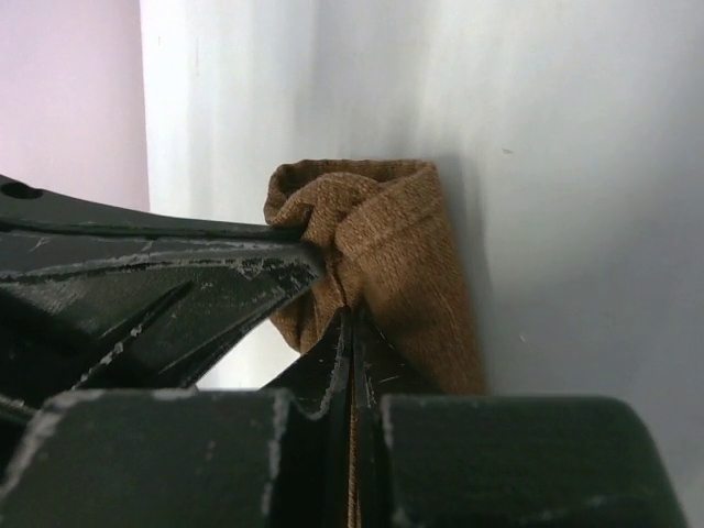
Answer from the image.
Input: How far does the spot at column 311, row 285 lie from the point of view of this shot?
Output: 135 mm
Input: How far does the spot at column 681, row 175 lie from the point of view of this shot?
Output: 84 mm
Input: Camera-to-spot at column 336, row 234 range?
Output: 130 mm
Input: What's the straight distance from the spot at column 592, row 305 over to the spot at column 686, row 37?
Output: 56 mm
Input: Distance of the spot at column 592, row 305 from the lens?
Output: 101 mm
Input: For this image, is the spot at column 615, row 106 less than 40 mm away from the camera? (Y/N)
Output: N
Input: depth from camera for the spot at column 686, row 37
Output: 82 mm
